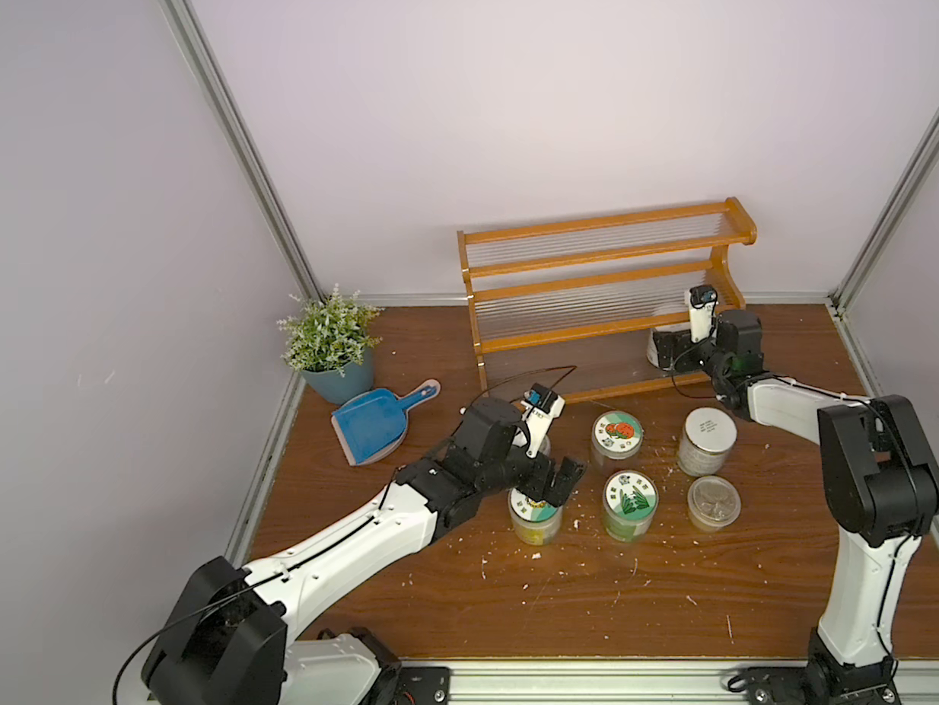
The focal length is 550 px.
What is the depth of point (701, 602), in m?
0.829
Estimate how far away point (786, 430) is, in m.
0.700
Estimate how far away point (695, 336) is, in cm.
91.8
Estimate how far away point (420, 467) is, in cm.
61.8
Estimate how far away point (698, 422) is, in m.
0.917
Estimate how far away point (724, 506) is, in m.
0.863
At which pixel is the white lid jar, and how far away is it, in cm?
(705, 447), 89.2 cm
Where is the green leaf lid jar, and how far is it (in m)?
(630, 498), 0.846 m
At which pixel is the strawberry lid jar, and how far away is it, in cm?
(615, 434), 91.6 cm
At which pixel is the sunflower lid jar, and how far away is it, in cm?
(533, 523), 82.4 cm
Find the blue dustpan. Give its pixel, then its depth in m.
(369, 424), 1.028 m
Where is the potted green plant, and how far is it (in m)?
(332, 339), 0.972 m
